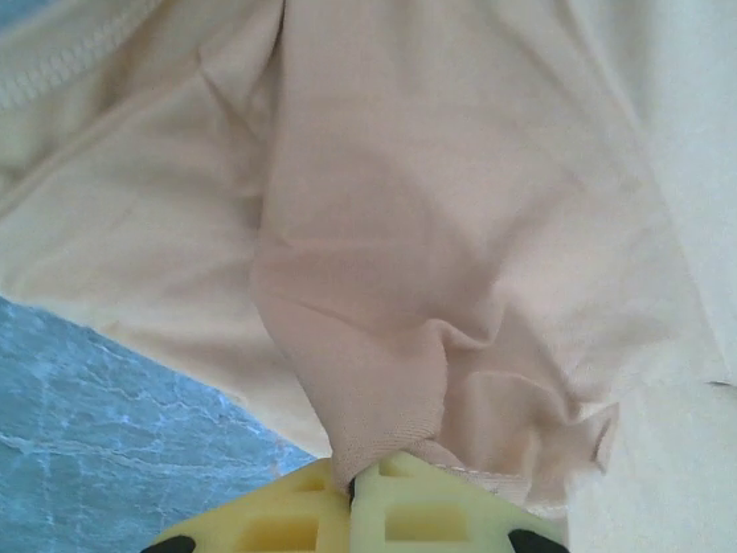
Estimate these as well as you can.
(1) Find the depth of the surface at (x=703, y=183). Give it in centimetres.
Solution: Roughly 16cm.
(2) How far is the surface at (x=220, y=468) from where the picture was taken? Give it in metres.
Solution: Depth: 0.16m.
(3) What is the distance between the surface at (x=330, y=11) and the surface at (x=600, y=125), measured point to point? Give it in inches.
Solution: Best guess: 3in.
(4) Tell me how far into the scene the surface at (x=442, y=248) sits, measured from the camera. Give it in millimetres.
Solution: Around 142mm.
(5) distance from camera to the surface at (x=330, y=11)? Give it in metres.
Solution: 0.12m, roughly.
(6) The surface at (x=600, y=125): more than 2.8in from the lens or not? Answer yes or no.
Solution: yes
